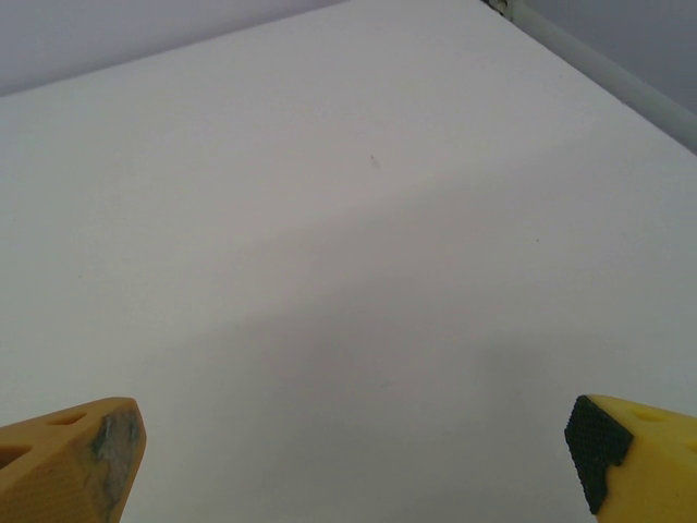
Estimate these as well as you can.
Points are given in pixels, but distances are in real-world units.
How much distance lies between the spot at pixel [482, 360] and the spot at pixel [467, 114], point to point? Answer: About 167 mm
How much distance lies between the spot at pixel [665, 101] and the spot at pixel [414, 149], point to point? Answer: About 191 mm
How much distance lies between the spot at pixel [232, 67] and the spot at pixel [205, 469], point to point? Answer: About 310 mm
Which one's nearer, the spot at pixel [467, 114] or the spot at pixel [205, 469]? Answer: The spot at pixel [205, 469]
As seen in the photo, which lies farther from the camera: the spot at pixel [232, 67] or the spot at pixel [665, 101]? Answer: The spot at pixel [232, 67]
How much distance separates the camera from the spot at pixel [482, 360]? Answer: About 171 mm
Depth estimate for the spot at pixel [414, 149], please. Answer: About 255 mm
